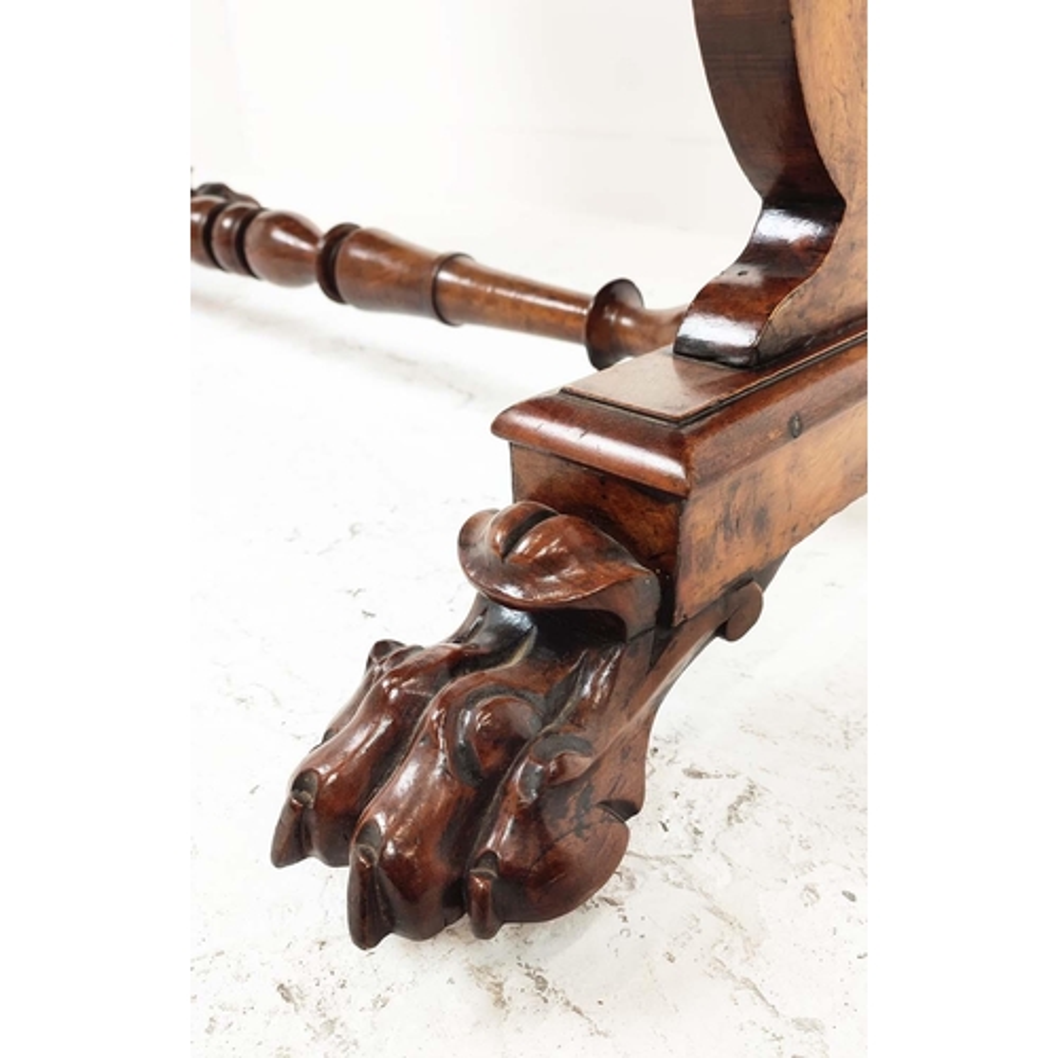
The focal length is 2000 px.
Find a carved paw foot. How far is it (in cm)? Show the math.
Location: (498, 737)
Edge pixels: (354, 940), (629, 555)
Size in the image = √((629 − 354)² + (940 − 555)²) = 473 px
Real size ≈ 16.0 cm
Depth = focal length × real size ÷ size in the image = 2000 × 16.0 ÷ 473 = 67.7 cm
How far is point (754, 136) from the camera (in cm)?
79.9
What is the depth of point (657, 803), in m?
0.738
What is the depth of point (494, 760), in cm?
66.7
